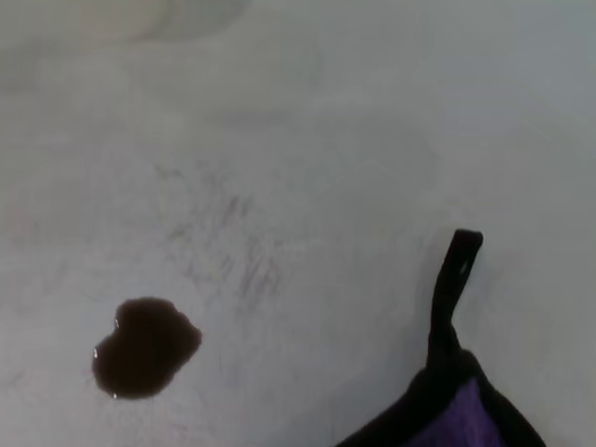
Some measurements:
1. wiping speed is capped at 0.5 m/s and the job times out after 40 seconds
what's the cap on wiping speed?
0.5 m/s
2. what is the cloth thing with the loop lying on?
a pale, scuffed surface
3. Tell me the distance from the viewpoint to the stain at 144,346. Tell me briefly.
23.7 cm from the camera.
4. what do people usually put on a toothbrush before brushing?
toothpaste
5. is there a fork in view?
no, there isn't
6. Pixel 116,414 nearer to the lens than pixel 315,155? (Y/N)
Y
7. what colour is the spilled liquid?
the spill is dark brown.
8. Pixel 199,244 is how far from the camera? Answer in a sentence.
It's about 25.8 cm away.
